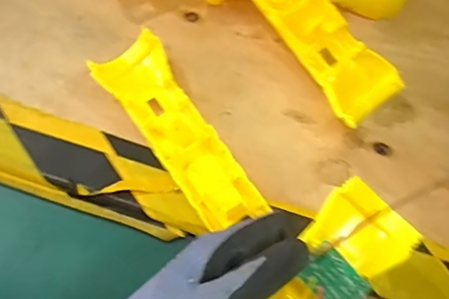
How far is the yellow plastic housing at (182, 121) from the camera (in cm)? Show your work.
Edge pixels: (122, 53), (234, 223)
True size ≈ 14.5 cm
Apparent size = sqrt((234 - 122)^2 + (223 - 53)^2) = 204 px
Focal length ≈ 510 px
Distance = focal length * true size / apparent size = 510 * 14.5 / 204 = 36.2 cm
